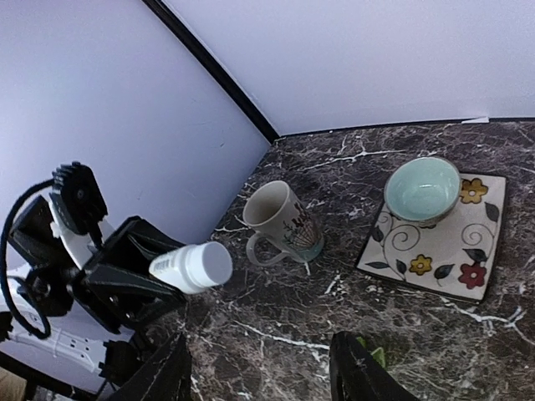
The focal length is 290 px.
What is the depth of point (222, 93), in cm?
83.8
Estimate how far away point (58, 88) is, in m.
0.538
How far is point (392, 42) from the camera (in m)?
0.456
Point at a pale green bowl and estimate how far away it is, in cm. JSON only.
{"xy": [422, 190], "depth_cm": 39.7}
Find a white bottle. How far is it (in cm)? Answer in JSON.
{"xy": [192, 267], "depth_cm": 17.2}
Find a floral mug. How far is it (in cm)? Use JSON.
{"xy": [299, 246], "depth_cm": 47.4}
